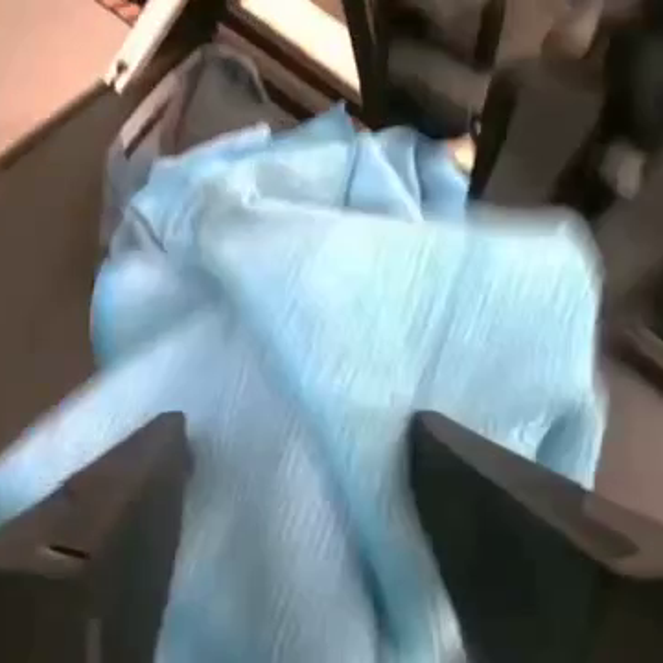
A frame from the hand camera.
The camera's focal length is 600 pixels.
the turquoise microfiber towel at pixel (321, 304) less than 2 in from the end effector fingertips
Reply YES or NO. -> YES
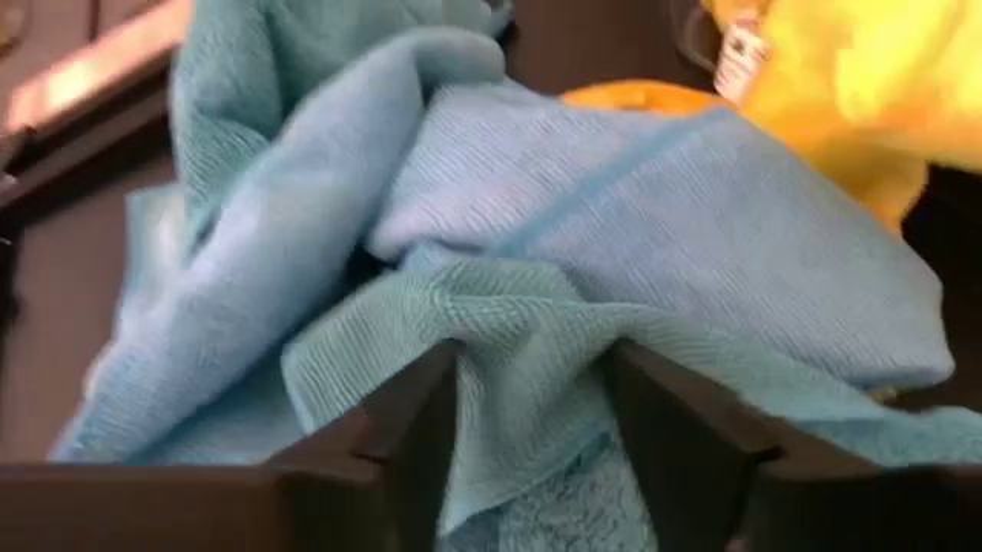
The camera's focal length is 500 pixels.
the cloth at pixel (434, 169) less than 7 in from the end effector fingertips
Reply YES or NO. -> YES
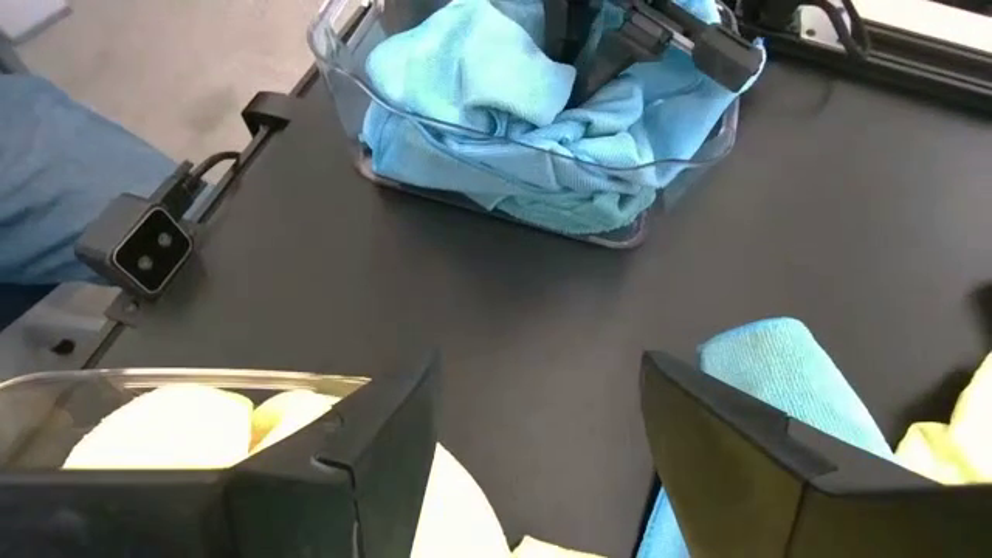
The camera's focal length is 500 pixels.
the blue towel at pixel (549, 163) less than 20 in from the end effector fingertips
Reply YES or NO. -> YES
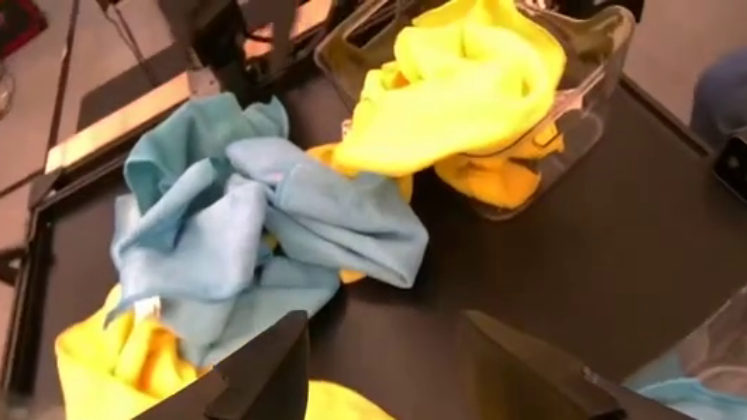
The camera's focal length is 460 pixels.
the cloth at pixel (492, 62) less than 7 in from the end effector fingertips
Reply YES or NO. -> NO
